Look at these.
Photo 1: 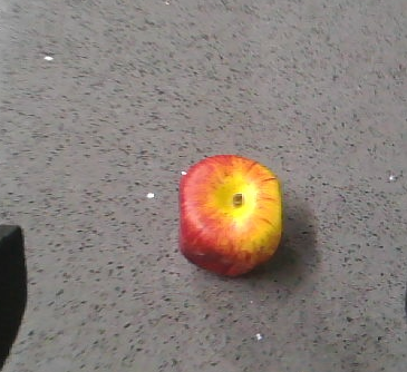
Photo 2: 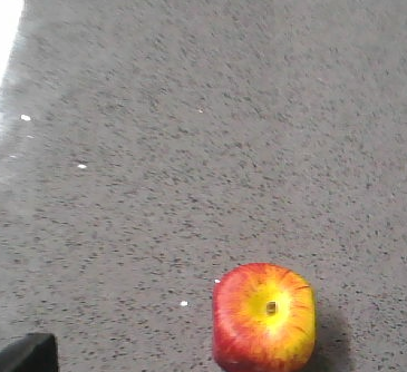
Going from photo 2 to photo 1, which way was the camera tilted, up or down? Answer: Down.
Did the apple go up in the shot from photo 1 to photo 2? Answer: No.
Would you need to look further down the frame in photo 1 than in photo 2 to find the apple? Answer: No.
